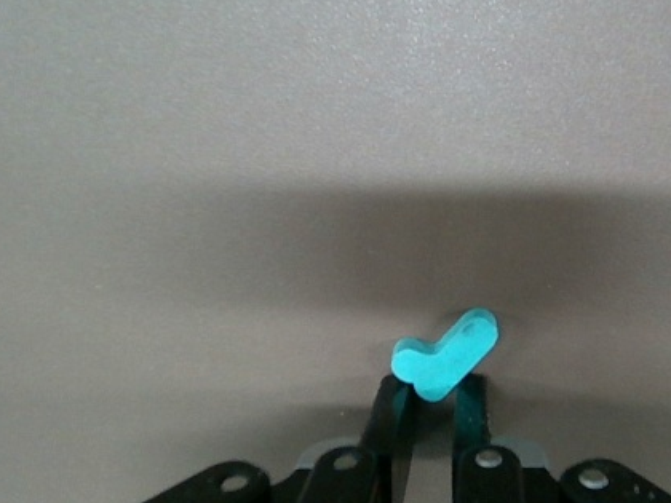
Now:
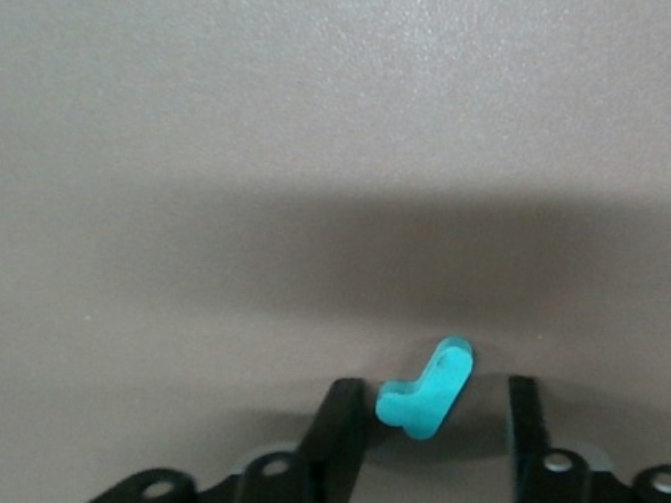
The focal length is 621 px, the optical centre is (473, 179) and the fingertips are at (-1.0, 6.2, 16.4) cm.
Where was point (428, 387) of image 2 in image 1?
[450, 350]
